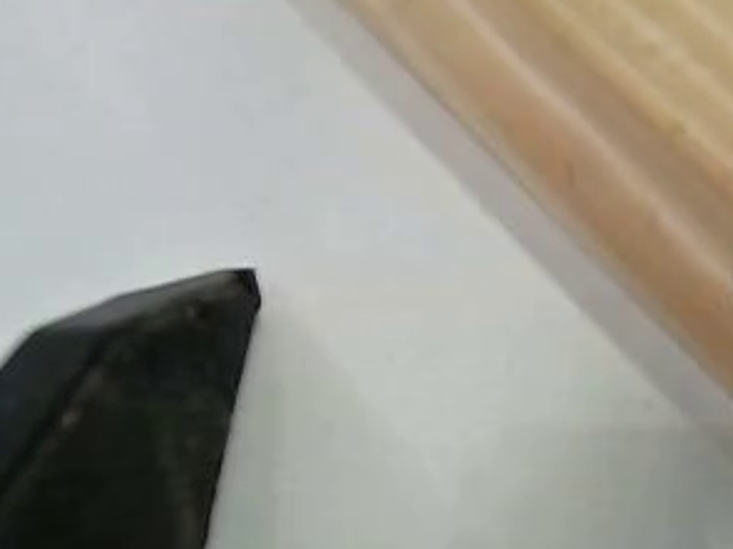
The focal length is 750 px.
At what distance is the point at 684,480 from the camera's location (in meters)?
0.099

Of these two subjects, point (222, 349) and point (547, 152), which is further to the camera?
point (547, 152)

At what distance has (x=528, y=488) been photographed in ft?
0.313

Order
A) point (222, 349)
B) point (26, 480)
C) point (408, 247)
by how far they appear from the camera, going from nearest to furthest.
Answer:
point (26, 480)
point (222, 349)
point (408, 247)

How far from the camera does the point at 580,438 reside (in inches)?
3.94

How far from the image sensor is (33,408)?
0.209ft

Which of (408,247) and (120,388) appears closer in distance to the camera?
(120,388)

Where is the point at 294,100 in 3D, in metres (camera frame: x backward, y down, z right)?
(-0.125, -0.029, -0.011)

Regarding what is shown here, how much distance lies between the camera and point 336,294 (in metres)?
0.107

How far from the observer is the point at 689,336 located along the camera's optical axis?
10.9cm

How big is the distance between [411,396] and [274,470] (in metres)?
0.020

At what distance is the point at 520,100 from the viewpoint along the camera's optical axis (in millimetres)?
117

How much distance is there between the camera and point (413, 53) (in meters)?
0.131

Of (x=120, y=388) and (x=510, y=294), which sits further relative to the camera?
(x=510, y=294)

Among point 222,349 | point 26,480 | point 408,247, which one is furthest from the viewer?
point 408,247

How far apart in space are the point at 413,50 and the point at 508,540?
8.3 centimetres

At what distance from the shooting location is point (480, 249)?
0.115 metres

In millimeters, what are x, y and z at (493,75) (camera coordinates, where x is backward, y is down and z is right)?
(-119, -32, 21)

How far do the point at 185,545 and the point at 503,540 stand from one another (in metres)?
0.038

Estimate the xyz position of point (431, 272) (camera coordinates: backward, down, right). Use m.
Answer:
(-0.111, 0.000, 0.010)

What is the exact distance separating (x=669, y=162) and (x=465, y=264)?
33 mm

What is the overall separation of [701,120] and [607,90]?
0.046ft
